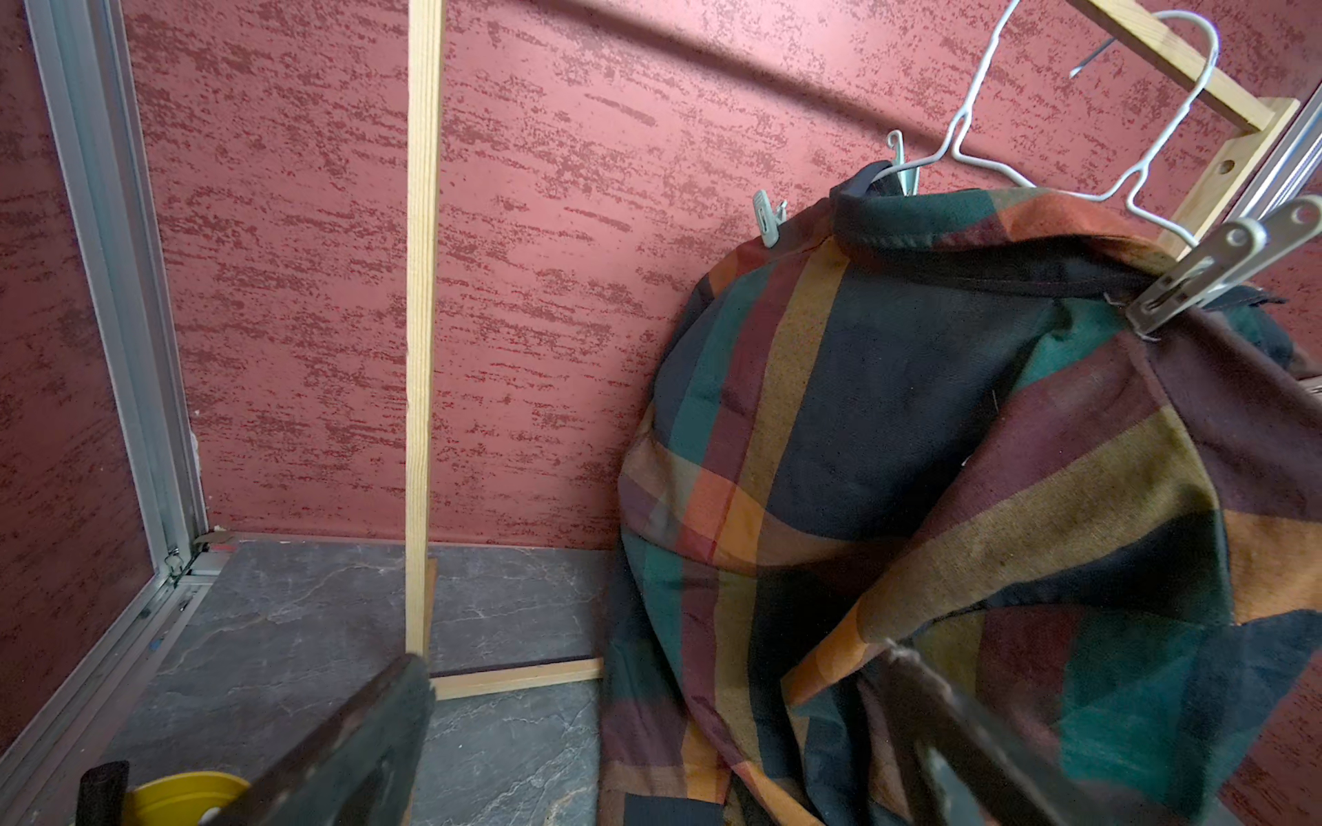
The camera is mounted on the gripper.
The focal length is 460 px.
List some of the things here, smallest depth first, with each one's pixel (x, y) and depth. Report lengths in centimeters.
- plaid shirt: [936, 425], 23.8 cm
- white wire hanger: [960, 124], 47.0 cm

